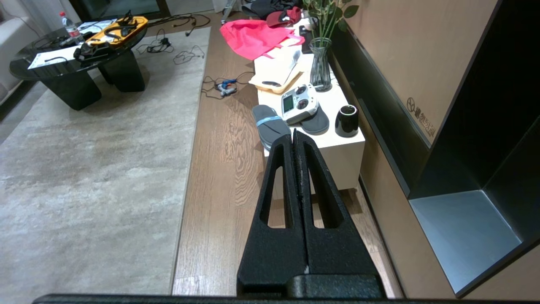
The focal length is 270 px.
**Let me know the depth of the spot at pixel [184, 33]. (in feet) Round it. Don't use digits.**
nine feet

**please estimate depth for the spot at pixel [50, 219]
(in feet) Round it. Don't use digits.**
five feet

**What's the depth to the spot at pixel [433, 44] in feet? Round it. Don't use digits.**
two feet

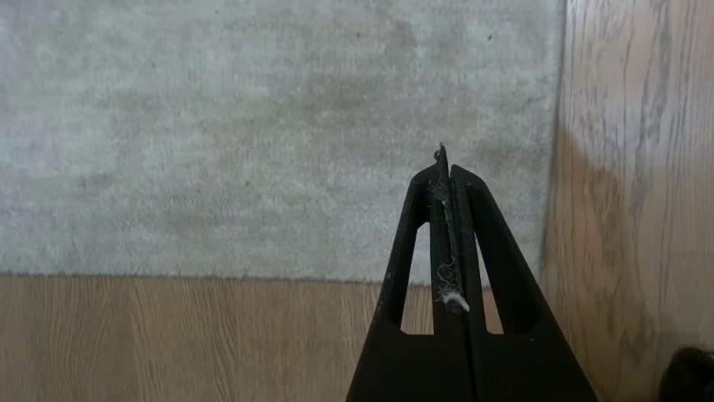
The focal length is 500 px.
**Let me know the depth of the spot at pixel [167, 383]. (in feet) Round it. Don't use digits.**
two feet

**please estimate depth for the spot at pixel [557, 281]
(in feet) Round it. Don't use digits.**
two feet

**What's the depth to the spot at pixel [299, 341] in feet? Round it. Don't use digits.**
two feet

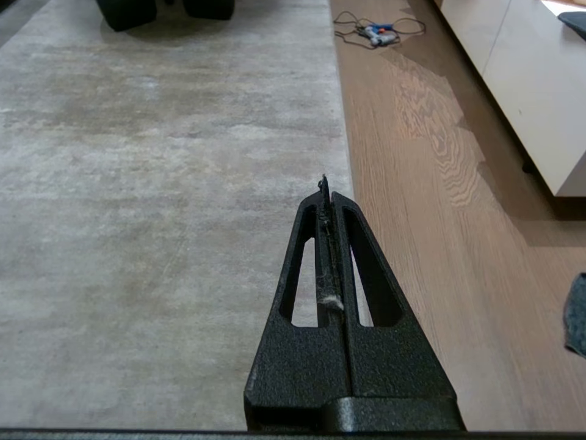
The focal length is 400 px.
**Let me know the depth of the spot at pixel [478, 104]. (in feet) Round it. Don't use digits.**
five feet

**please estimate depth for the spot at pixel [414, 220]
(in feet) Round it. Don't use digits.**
three feet

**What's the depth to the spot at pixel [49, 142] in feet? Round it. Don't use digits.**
four feet

